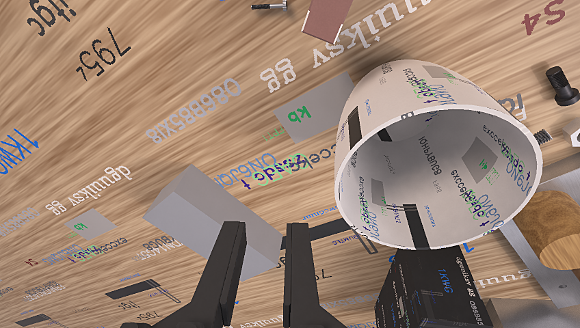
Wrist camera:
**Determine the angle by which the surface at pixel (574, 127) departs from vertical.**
~1°

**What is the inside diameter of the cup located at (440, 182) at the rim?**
~8.8 centimetres

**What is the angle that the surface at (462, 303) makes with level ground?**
~90°

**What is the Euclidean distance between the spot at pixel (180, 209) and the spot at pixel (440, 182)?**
~21.5 centimetres

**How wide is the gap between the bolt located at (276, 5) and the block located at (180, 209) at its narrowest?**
~15.4 centimetres

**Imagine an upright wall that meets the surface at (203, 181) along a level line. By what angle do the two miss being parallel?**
~0°

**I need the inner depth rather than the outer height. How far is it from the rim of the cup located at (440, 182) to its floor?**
~9.5 centimetres

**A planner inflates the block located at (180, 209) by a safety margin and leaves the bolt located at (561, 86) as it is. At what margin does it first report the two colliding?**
~26.4 centimetres

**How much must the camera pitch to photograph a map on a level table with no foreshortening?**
~38°

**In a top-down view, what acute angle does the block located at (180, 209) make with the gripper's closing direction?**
~46°

